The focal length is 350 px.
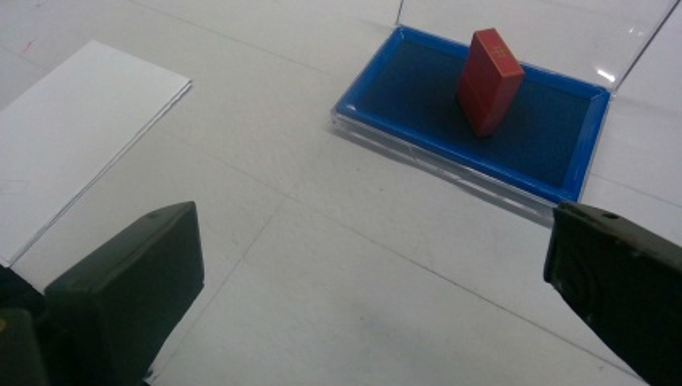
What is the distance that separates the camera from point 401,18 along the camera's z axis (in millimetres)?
263

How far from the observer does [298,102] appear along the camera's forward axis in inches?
8.99

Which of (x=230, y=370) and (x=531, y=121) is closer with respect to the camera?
(x=230, y=370)

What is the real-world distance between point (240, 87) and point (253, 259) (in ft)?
0.407

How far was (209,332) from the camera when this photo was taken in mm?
163

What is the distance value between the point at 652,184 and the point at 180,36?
0.325 m

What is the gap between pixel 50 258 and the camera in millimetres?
186

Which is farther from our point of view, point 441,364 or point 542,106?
point 542,106

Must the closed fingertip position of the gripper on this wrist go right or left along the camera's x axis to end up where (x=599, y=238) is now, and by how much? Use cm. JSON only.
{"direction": "right", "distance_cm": 4.6}

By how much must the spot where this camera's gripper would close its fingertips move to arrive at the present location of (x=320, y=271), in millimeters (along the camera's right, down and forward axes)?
(-18, 32, 61)

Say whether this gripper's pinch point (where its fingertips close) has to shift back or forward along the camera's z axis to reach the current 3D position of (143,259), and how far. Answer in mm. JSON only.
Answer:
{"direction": "back", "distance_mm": 46}

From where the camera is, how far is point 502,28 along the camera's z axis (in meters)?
0.251

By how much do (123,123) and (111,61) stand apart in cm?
6.7

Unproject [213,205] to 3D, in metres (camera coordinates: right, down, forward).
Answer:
(-0.071, 0.007, 0.196)

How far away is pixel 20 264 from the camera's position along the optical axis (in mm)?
185

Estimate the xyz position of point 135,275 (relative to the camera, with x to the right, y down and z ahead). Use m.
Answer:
(-0.037, 0.015, 0.064)

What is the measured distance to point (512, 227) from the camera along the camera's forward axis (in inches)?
7.01

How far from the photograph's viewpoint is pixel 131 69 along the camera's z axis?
0.255m

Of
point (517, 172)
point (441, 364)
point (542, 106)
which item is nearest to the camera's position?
point (441, 364)

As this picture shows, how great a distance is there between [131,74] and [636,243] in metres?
0.296

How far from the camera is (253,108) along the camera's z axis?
0.750 ft

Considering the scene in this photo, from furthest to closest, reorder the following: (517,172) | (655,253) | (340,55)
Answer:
(340,55)
(517,172)
(655,253)

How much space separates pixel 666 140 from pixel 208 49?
301 millimetres

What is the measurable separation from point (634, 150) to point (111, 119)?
0.322 meters

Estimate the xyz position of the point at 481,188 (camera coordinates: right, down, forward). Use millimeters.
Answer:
(76, -2, 188)

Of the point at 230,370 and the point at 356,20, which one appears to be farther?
the point at 356,20

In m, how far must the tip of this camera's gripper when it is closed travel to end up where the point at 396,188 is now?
0.084
